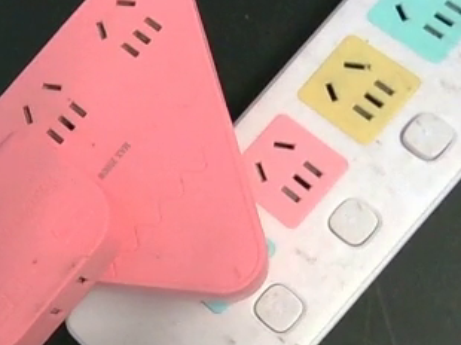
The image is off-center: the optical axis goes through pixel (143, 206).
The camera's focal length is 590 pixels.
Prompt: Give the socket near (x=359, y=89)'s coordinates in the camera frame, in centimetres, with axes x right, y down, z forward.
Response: (8.2, -4.5, 22.3)

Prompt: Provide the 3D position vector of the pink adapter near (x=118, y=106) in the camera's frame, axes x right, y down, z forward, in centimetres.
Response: (-0.9, -3.6, 20.9)

